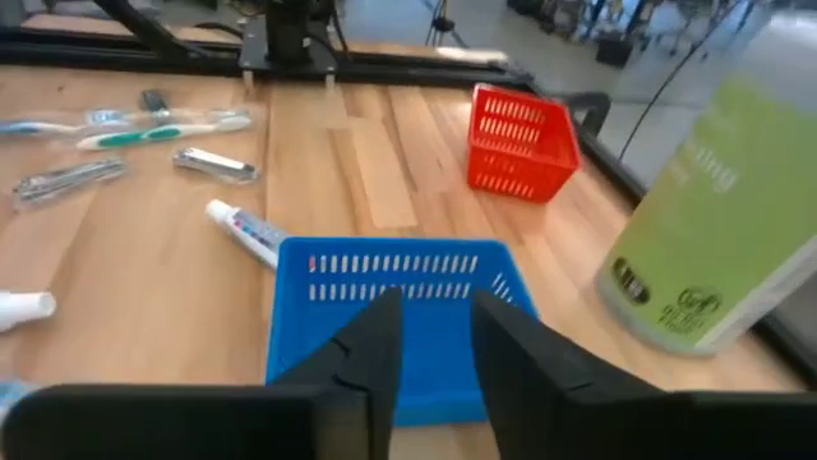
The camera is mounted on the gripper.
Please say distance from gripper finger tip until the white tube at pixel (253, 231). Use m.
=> 0.245
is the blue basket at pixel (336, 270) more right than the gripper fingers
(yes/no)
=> No.
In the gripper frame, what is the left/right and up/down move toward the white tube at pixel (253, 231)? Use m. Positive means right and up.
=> [-0.127, -0.056]
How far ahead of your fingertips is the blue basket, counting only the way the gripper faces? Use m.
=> 0.157
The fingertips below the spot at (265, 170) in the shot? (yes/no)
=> Yes.
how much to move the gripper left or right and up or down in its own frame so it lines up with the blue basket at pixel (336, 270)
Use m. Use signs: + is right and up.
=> [-0.057, -0.066]
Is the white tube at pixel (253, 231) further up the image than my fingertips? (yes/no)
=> Yes.
